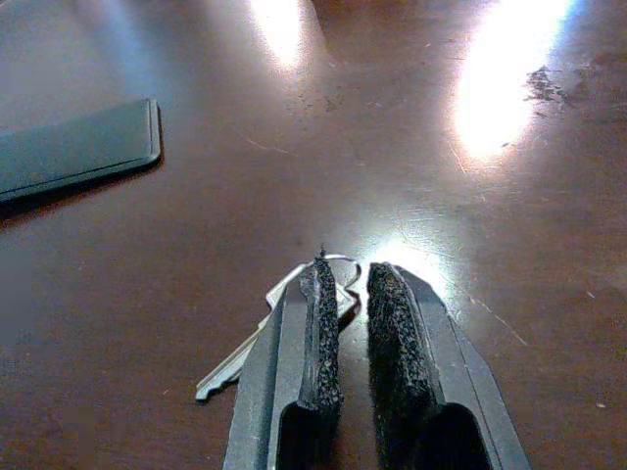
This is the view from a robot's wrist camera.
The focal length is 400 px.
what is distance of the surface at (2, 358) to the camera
Estimated at 13.5cm.
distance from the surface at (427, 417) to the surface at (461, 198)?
About 9.7cm, straight-line.
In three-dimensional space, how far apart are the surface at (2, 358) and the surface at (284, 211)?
About 11.0cm apart.
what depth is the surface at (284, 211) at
Its depth is about 15.8cm.
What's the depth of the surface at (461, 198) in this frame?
Close to 14.7cm.
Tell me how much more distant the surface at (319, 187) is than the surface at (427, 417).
Depth difference is 9.6cm.
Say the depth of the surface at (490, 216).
About 13.9cm.
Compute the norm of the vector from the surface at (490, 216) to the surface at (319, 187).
About 6.6cm, straight-line.
